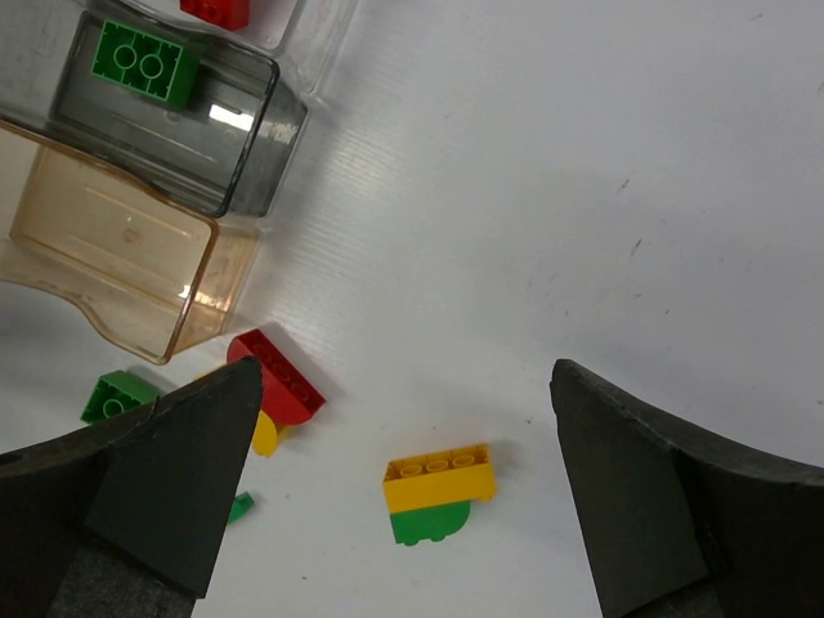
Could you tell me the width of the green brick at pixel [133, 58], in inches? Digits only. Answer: 1.3
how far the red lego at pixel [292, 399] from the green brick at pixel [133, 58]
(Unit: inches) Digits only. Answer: 8.5
